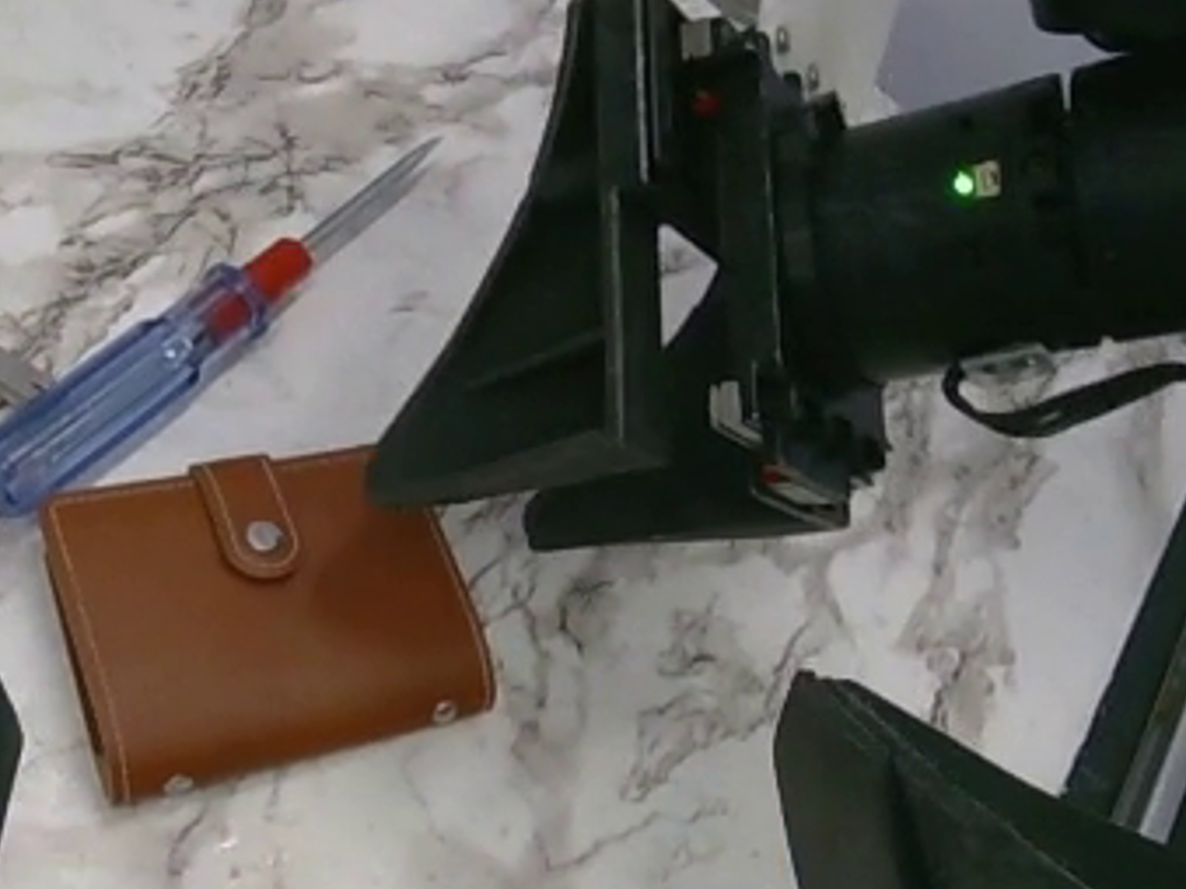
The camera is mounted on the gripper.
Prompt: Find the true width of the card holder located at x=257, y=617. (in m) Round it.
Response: 0.10 meters or so.

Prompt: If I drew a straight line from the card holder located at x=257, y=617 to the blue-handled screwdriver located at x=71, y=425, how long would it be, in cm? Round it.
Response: Roughly 7 centimeters in a straight line.

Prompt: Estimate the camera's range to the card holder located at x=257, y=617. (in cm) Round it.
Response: Estimated at 34 centimeters.

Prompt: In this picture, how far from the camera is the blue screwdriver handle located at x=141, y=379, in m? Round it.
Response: The camera is 0.36 meters from the blue screwdriver handle located at x=141, y=379.

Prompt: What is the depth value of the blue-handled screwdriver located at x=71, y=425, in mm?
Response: Depth: 352 millimeters.

